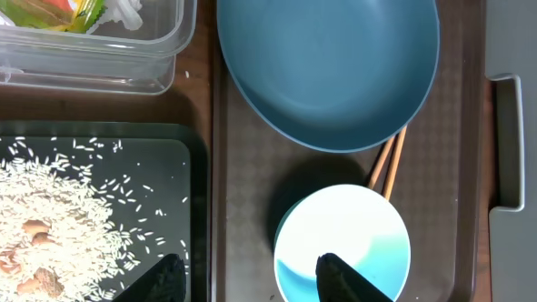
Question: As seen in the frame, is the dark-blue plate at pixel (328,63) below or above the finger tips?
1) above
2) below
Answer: 1

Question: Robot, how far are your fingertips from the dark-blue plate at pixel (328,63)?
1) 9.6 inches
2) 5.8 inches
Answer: 1

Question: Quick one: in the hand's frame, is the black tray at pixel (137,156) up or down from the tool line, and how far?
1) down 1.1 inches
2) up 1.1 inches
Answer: 1

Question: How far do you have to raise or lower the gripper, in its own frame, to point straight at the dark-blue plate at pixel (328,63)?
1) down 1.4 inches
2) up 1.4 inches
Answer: 2

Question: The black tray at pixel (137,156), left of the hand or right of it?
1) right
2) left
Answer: 2

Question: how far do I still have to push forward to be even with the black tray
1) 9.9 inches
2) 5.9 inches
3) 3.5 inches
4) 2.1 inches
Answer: 2

